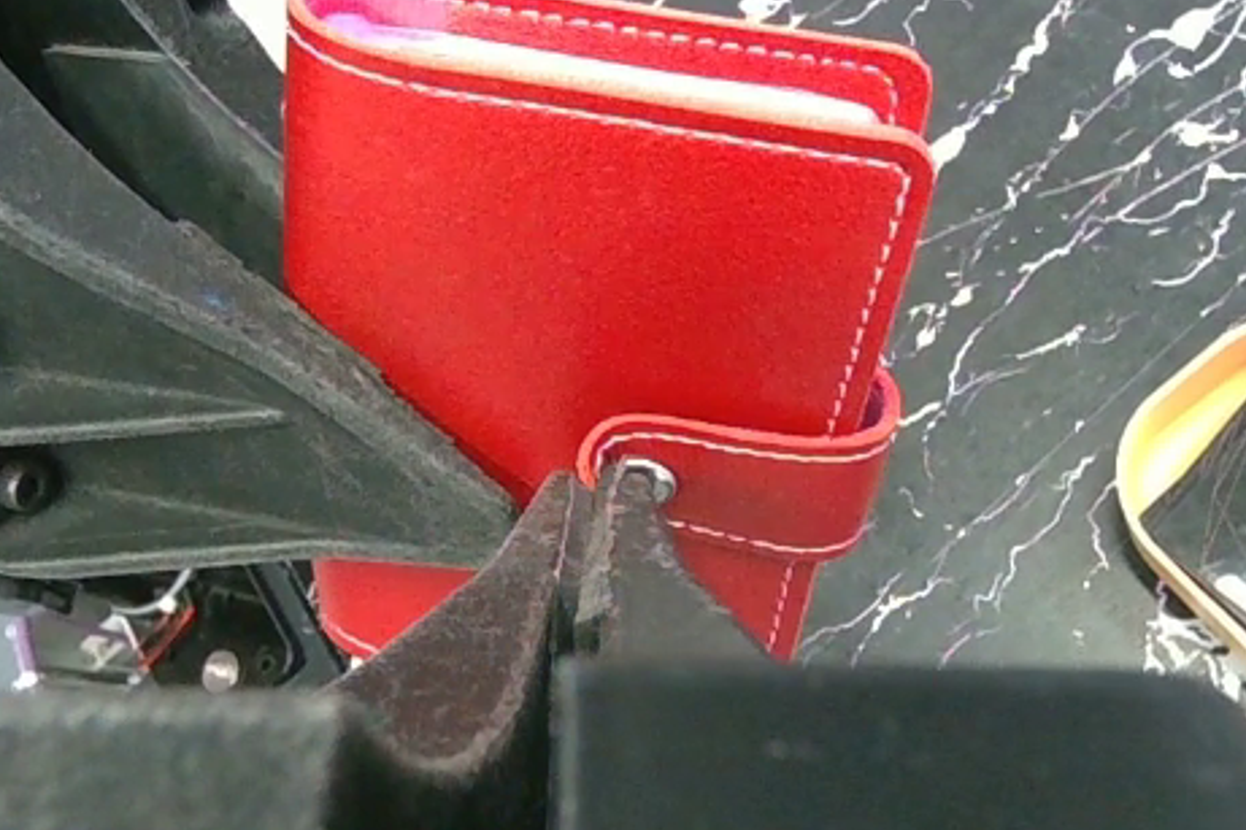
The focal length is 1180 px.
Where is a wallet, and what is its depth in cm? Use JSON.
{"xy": [606, 185], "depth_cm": 12.7}
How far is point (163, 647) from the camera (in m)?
0.556
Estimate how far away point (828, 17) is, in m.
0.540
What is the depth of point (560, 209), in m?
0.129
